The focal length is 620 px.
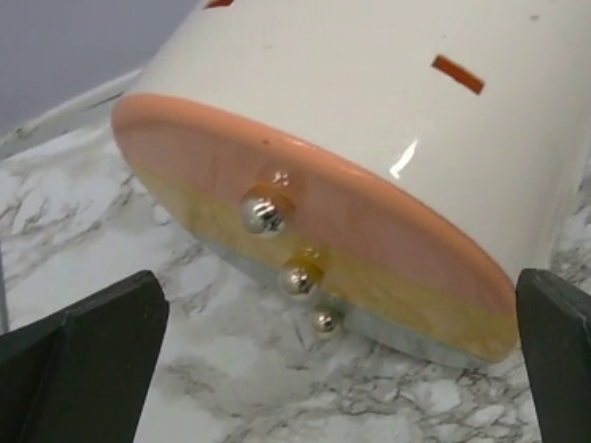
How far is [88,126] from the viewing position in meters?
0.595

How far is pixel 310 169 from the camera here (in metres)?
0.228

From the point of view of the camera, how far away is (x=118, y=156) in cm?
56.9

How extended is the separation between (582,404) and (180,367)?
1.314 ft

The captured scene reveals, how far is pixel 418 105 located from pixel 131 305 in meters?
0.139

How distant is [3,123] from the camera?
0.625m

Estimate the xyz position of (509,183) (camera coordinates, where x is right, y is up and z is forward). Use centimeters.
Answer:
(8.4, 1.5, 23.7)

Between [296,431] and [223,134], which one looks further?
[296,431]

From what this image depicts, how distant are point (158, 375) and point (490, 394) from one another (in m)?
0.239

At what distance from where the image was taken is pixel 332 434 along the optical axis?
0.424 metres

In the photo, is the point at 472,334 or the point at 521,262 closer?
the point at 521,262

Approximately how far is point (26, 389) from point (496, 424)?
0.367 meters

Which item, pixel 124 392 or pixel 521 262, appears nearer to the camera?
pixel 124 392

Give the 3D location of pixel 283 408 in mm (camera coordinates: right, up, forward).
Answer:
(-7, -130, 439)

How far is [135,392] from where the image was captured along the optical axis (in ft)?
0.446

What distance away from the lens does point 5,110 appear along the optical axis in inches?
24.15

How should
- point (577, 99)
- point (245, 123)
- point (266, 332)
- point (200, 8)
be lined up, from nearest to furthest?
point (245, 123) → point (577, 99) → point (200, 8) → point (266, 332)

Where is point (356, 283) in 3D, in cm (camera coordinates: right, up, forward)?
(3.2, -3.2, 32.3)

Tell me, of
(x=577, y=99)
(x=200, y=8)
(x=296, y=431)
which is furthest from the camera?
(x=296, y=431)

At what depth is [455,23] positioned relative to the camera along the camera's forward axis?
0.243 m

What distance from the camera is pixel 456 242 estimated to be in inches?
8.82

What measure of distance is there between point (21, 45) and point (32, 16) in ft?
0.106

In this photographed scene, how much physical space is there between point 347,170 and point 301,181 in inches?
1.01
